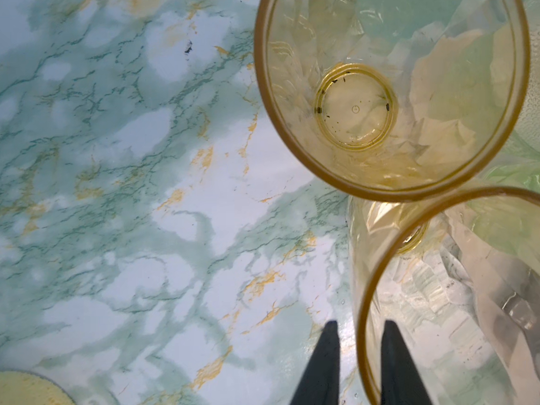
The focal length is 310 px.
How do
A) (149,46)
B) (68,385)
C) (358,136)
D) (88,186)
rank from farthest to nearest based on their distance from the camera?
1. (68,385)
2. (88,186)
3. (149,46)
4. (358,136)

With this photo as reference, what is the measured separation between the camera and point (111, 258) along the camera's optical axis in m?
0.26

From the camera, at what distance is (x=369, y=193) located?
8.9 centimetres

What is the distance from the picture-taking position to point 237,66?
22.7cm

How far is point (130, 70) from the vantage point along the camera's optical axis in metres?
0.24

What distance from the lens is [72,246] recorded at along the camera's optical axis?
0.26 metres

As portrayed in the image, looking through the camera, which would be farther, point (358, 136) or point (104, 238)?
point (104, 238)

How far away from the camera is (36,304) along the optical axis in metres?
0.27

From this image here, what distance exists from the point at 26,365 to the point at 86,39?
20.7cm

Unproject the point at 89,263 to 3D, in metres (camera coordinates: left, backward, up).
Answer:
(0.115, -0.263, -0.035)

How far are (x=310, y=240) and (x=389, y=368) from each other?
16.5 centimetres

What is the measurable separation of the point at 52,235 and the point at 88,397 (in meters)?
0.11

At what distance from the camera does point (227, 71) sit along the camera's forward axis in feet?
0.75

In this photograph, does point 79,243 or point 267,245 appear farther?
point 79,243

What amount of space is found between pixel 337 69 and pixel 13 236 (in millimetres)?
239

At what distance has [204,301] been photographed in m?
0.26

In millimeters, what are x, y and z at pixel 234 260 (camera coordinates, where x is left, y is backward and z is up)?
(21, -247, -37)

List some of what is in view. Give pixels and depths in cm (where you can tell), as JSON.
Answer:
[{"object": "faceted amber tumbler", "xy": [483, 319]}, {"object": "marble-look tabletop", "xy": [84, 139], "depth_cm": 25.2}]
